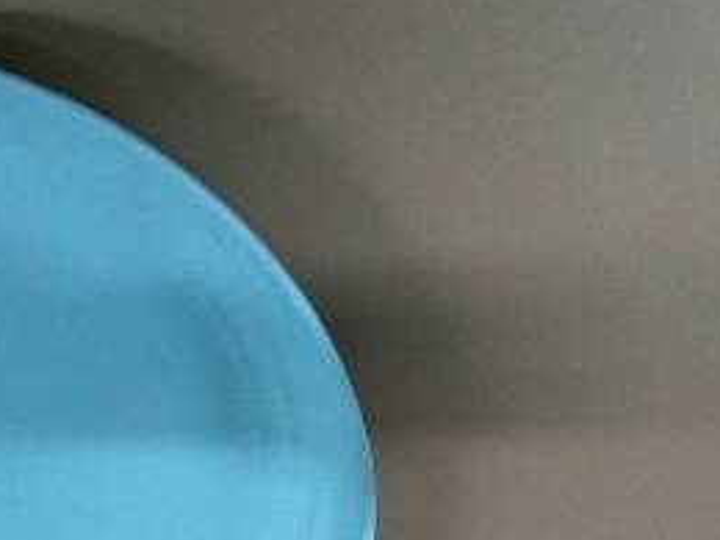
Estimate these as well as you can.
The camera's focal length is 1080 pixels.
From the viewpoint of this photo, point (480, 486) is 25 cm away.
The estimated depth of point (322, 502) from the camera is 25 cm.
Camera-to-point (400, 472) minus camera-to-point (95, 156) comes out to 3 cm.
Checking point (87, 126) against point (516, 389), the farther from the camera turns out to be point (516, 389).
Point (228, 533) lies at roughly 25 cm from the camera.
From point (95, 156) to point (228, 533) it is 10 cm.
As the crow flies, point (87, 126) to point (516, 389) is 11 cm.
